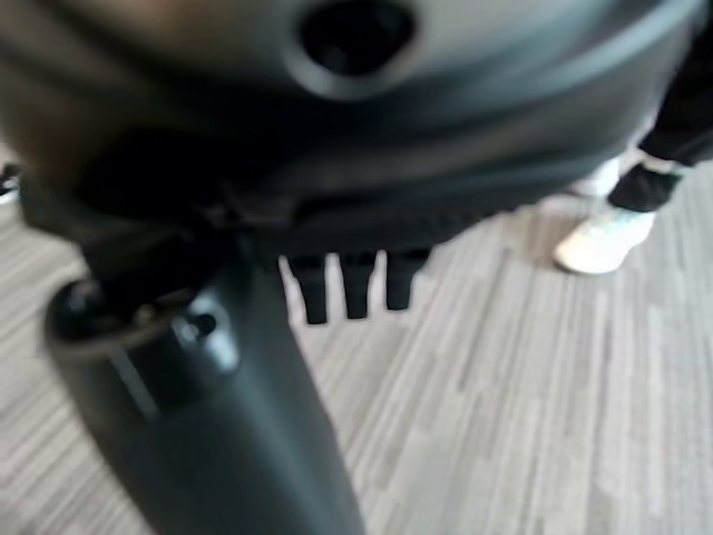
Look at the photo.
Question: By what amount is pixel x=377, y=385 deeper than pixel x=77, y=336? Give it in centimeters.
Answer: 49.3

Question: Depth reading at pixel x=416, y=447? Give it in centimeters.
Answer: 47.9

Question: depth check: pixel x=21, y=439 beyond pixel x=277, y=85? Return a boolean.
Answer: True

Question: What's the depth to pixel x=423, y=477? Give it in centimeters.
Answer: 45.7

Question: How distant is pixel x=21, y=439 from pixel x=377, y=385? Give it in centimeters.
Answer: 57.4

